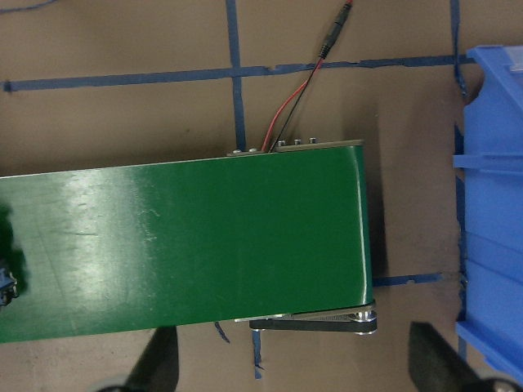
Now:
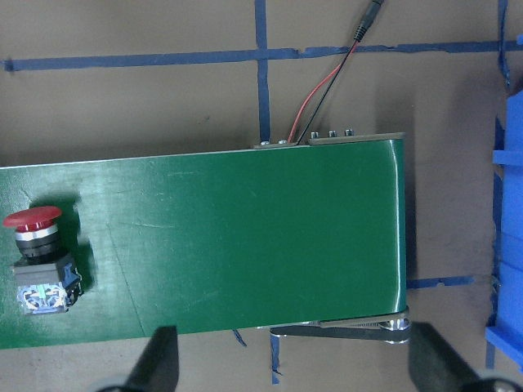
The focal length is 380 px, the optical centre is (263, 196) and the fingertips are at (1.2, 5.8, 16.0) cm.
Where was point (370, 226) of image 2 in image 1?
[336, 225]
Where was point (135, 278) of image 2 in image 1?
[119, 276]
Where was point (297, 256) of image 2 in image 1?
[270, 253]
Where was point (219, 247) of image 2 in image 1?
[198, 246]
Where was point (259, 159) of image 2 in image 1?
[232, 166]
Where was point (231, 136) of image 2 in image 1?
[210, 146]
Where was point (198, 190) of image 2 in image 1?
[177, 195]
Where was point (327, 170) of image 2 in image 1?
[294, 174]
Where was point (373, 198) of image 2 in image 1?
[337, 199]
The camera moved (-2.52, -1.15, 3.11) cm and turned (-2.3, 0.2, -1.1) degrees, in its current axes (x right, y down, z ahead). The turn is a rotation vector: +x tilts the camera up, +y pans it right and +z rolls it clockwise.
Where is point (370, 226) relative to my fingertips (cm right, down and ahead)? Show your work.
In image 1: (336, 225)
Lens distortion: small
With the camera's turn undone = (336, 225) rotated by (2.3, -0.2, 1.1) degrees = (334, 211)
Disparity in x = 334 - 370 = -36 px
Pixels from centre = 334 - 263 = 71 px
Depth = (focal length * move right - pixels from centre * move ahead) / disparity = (380 * (-2.52) - 71 * 3.11) / (-36) = (-957.6 - 220.81) / (-36) = -1178.41 / (-36) = 32.7 cm
Right of the camera = (x - centre x) * depth / focal length = (370 - 263) * 32.7 / 380 = 9.2 cm
Down from the camera = (y - centre y) * depth / focal length = (226 - 196) * 32.7 / 380 = 2.6 cm
From the fingertips = (right, down, depth) - fingertips = (9.2, 2.6, 32.7) - (1.2, 5.8, 16.0) = (8.0, -3.2, 16.7) cm
Between the fingers? no
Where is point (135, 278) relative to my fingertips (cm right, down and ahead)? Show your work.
In image 1: (119, 276)
Lens distortion: small
With the camera's turn undone = (119, 276) rotated by (2.3, -0.2, 1.1) degrees = (117, 258)
Disparity in y = 258 - 278 = -20 px
Pixels from centre = 258 - 196 = 62 px
Depth = (focal length * move down - pixels from centre * move ahead) / disparity = (380 * (-1.15) - 62 * 3.11) / (-20) = (-437 - 192.82) / (-20) = -629.82 / (-20) = 31.5 cm
Right of the camera = (x - centre x) * depth / focal length = (135 - 263) * 31.5 / 380 = -10.6 cm
Down from the camera = (y - centre y) * depth / focal length = (278 - 196) * 31.5 / 380 = 6.8 cm
From the fingertips = (right, down, depth) - fingertips = (-10.6, 6.8, 31.5) - (1.2, 5.8, 16.0) = (-11.8, 1.0, 15.5) cm
Between the fingers? no
